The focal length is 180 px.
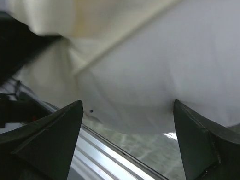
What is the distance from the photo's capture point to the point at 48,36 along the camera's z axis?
146mm

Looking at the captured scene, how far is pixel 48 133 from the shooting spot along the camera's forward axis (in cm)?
9.5

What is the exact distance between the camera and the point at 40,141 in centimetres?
8.8

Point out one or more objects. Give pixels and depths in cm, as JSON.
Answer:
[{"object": "pillowcase", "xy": [97, 1], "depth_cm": 11.6}, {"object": "pillow", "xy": [190, 51], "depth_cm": 11.9}]

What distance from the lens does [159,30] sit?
0.116 m

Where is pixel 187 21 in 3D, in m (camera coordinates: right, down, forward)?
(0.043, -0.043, 0.110)

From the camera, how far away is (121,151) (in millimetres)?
345

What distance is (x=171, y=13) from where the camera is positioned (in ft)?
0.357

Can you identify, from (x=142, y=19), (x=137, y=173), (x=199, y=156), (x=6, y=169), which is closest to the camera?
(x=6, y=169)

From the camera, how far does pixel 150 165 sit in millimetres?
305

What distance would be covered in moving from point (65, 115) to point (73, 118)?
0.051 ft

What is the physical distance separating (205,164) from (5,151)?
8.1cm

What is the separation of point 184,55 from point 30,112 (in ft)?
1.667

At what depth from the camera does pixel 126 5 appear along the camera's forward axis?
0.114 metres

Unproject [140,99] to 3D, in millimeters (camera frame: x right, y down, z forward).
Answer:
(17, 8, 145)

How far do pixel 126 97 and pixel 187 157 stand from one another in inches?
2.45

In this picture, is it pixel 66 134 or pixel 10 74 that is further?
pixel 10 74
